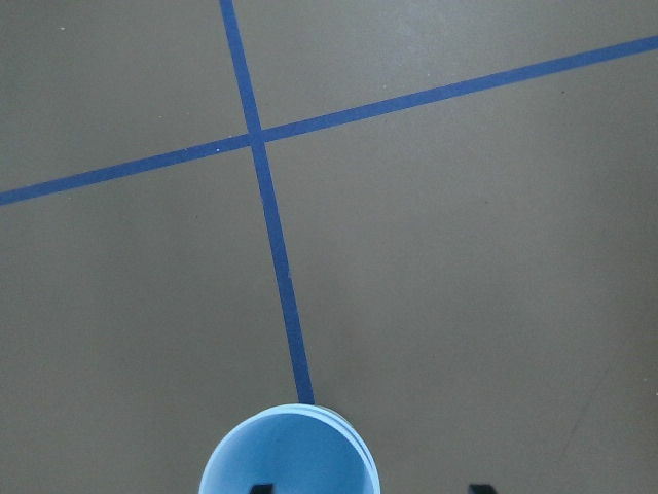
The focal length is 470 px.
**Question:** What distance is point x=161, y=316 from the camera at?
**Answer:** 320 mm

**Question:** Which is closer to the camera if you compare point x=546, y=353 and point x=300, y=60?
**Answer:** point x=546, y=353

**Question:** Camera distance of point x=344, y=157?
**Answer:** 334 mm

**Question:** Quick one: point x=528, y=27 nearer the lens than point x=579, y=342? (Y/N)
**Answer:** N

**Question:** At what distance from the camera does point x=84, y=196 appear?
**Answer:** 342 mm

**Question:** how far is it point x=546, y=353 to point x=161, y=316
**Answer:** 251 mm

